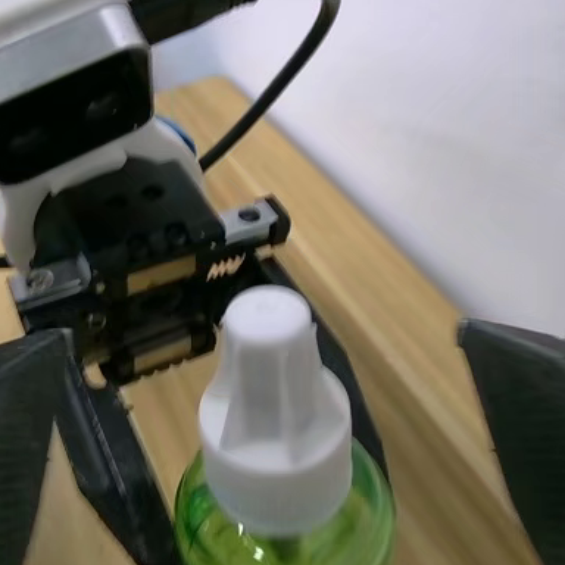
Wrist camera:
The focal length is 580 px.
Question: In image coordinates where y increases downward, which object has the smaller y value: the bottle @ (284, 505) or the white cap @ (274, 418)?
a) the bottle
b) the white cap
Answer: b)

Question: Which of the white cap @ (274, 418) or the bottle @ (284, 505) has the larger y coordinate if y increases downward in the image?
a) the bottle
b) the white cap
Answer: a)

